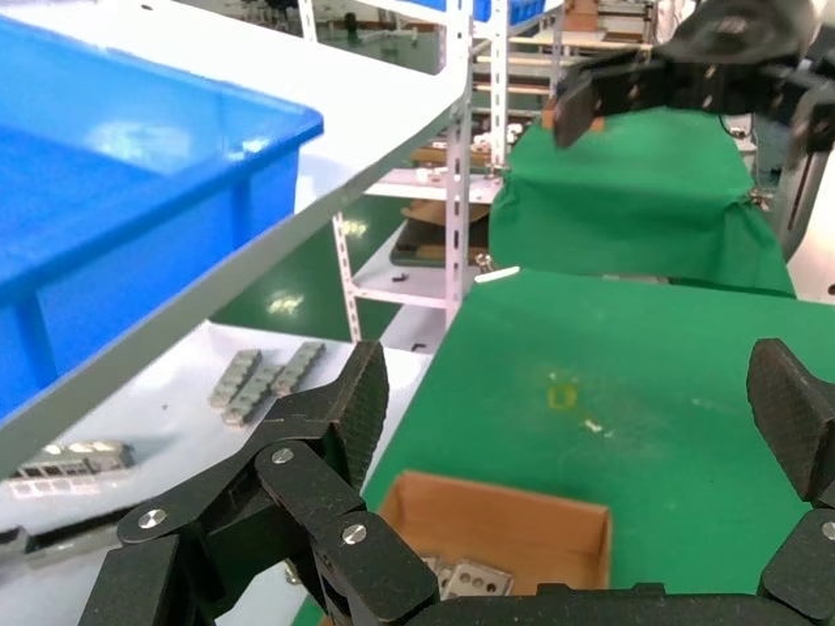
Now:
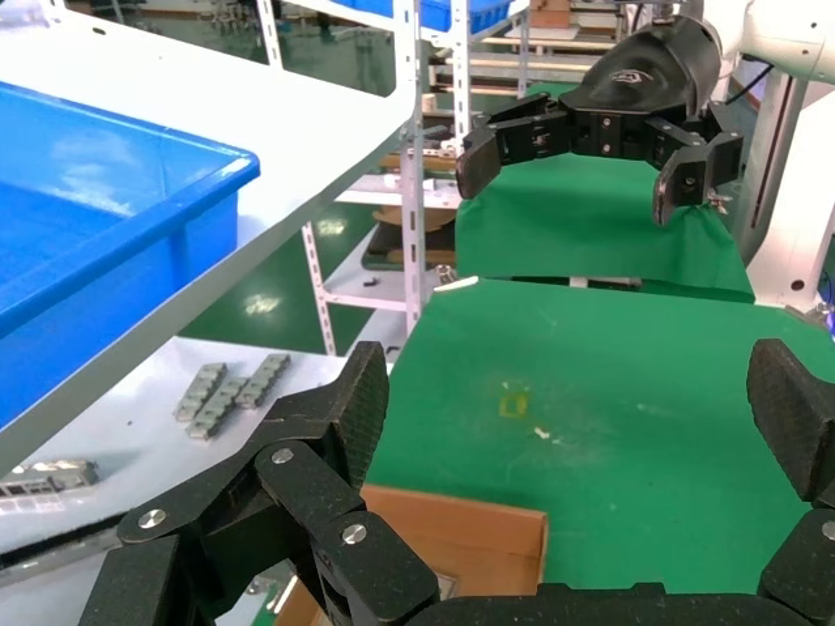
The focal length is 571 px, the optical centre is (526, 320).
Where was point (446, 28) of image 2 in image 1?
[485, 18]
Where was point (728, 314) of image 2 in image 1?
[782, 310]
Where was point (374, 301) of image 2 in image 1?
[402, 296]
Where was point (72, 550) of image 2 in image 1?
[107, 534]
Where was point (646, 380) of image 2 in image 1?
[698, 376]
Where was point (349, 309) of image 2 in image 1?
[377, 304]
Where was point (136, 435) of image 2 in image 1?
[171, 420]
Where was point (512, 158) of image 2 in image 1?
[605, 111]
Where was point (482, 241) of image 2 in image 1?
[519, 233]
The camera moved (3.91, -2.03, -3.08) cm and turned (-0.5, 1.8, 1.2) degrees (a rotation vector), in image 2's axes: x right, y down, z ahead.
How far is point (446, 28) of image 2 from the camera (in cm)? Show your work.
Match in image 1: (485, 18)
Lens distortion: small
With the camera's turn undone = (485, 18) rotated by (0.5, -1.8, -1.2) degrees = (460, 12)
Shift in y = 12 − 28 = -16 px
Pixels from centre = 12 − 320 = -308 px
Depth = (focal length × move down − pixels from centre × move ahead) / shift = (571 × (-2.03) − (-308) × (-3.08)) / (-16) = (-1159.13 − 948.64) / (-16) = -2107.77 / (-16) = 131.7 cm
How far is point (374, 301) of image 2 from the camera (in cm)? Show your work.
Match in image 1: (402, 296)
Lens distortion: small
With the camera's turn undone = (402, 296) rotated by (0.5, -1.8, -1.2) degrees = (382, 294)
Shift in x = 382 − 374 = 8 px, too small to triangulate
Estimated depth ≈ 163.9 cm
